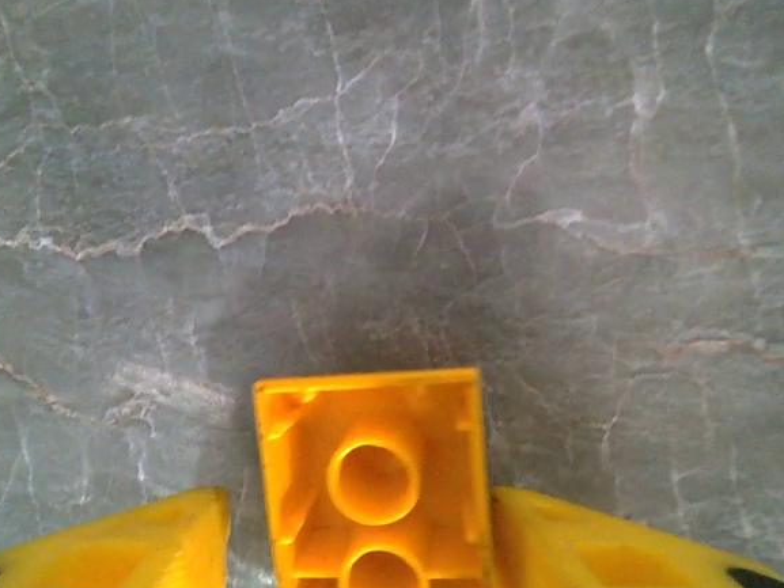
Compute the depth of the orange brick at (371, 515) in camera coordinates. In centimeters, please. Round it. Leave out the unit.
8

